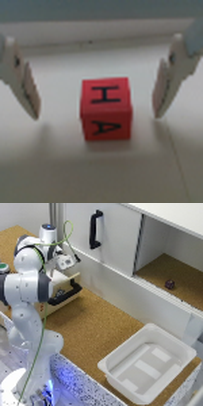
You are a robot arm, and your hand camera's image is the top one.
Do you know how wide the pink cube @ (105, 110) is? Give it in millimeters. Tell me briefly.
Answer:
In reality, the pink cube @ (105, 110) is 31 mm wide.
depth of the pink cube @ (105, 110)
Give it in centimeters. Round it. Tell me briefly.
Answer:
The distance from the camera to the pink cube @ (105, 110) is 16 cm.
